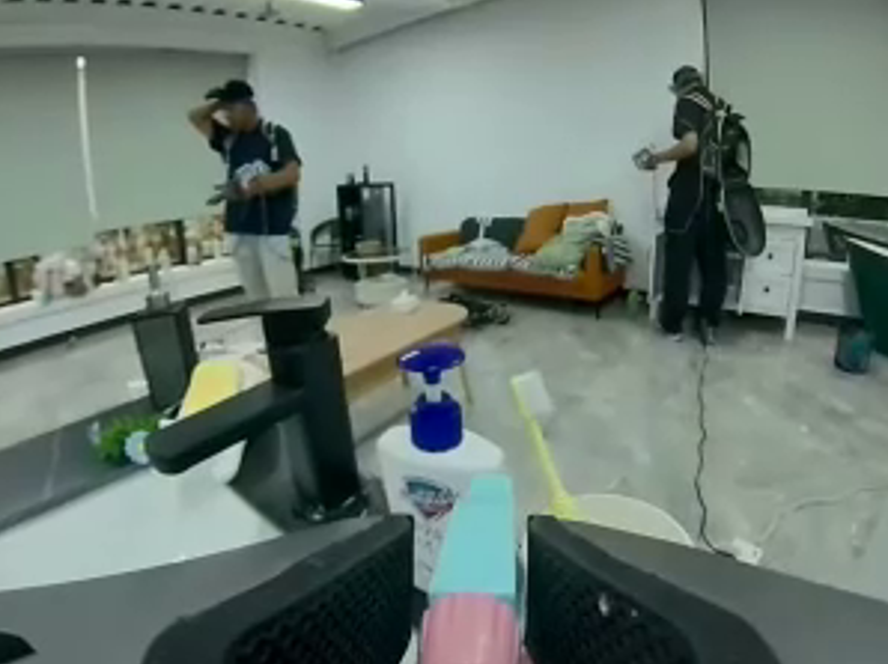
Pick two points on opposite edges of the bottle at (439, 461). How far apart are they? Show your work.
Physical span: about 6.6 cm
Edge pixels: (383, 480), (494, 443)
Span in pixels = sqrt((494 - 383)^2 + (480 - 443)^2) = 117 px
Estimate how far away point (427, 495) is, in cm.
23.1
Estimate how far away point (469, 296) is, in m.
3.656
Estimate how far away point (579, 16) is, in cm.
328.8
